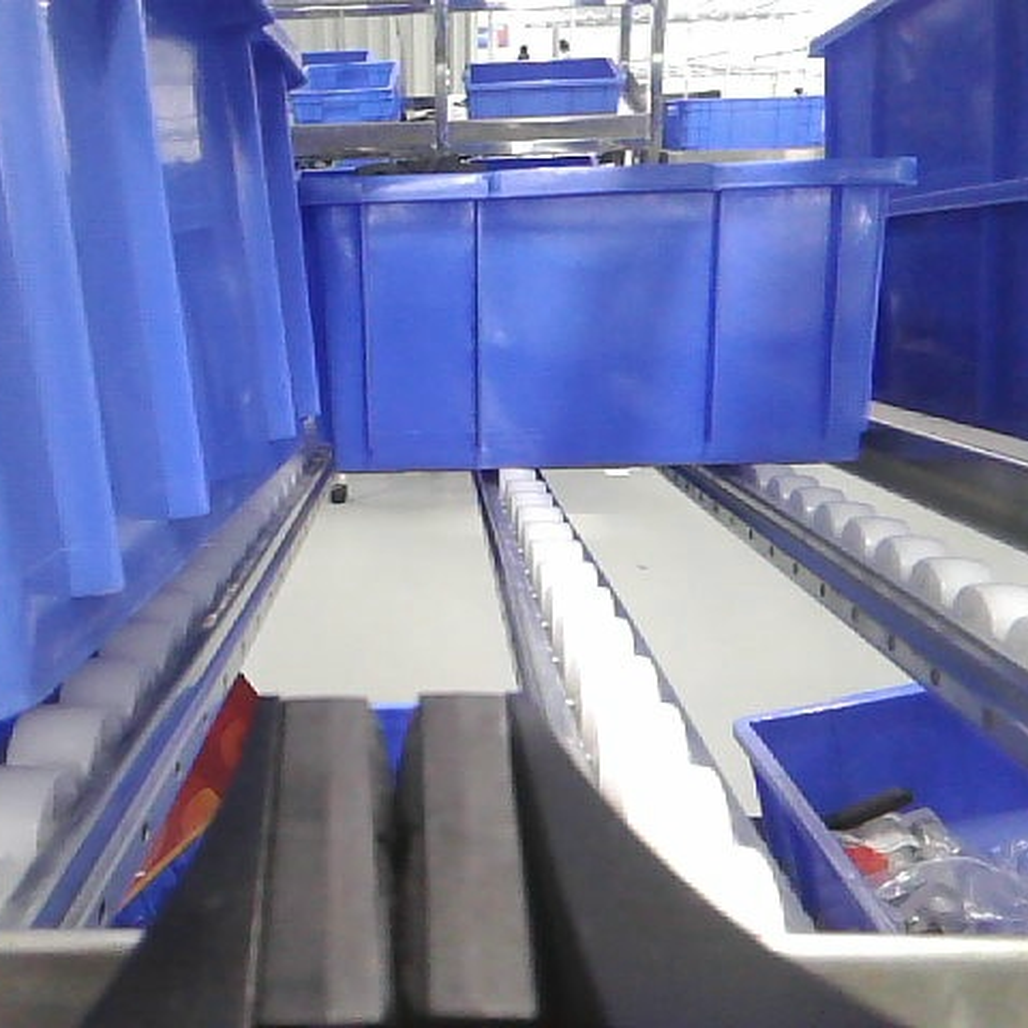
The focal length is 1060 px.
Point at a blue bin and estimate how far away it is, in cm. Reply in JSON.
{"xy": [662, 311], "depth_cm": 61.5}
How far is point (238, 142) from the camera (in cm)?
48.1
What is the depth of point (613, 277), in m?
0.61
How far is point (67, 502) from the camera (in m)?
0.24
